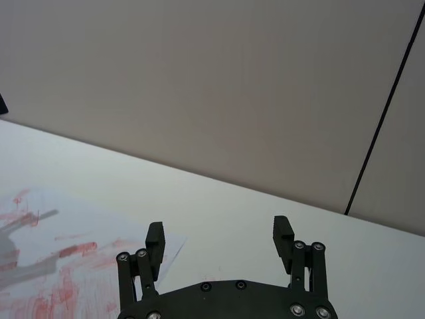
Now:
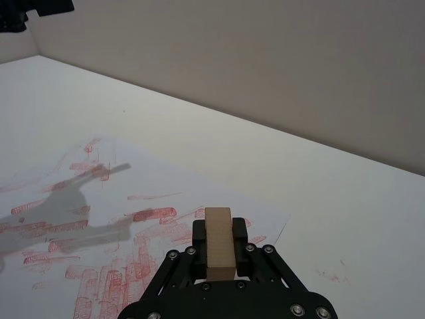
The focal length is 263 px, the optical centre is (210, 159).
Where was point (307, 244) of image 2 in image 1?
[197, 257]
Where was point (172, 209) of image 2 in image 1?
[93, 243]
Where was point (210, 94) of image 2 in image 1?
[130, 145]
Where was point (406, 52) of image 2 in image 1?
[254, 118]
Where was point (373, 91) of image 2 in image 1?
[242, 142]
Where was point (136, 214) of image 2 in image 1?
[62, 251]
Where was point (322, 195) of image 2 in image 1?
[212, 220]
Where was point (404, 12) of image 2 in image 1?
[247, 94]
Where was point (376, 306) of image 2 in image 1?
hidden
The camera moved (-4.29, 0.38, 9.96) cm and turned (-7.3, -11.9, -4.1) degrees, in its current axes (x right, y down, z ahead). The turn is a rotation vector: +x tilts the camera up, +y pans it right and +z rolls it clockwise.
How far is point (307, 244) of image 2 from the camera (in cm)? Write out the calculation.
In image 1: (197, 257)
Lens distortion: small
With the camera's turn undone = (197, 257) rotated by (7.3, 11.9, 4.1) degrees = (246, 222)
Disparity in x = 246 - 307 = -61 px
Pixels from centre = 246 - 210 = 36 px
Depth = (focal length · move right - pixels from centre · move ahead) / disparity = (263 · (-4.29) - 36 · 9.96) / (-61) = (-1128.27 - 358.56) / (-61) = -1486.83 / (-61) = 24.4 cm
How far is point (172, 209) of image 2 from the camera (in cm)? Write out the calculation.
In image 1: (93, 243)
Lens distortion: small
With the camera's turn undone = (93, 243) rotated by (7.3, 11.9, 4.1) degrees = (152, 197)
Disparity in x = 152 - 172 = -20 px
Pixels from centre = 152 - 210 = -58 px
Depth = (focal length · move right - pixels from centre · move ahead) / disparity = (263 · (-4.29) - (-58) · 9.96) / (-20) = (-1128.27 - (-577.68)) / (-20) = -550.59 / (-20) = 27.5 cm
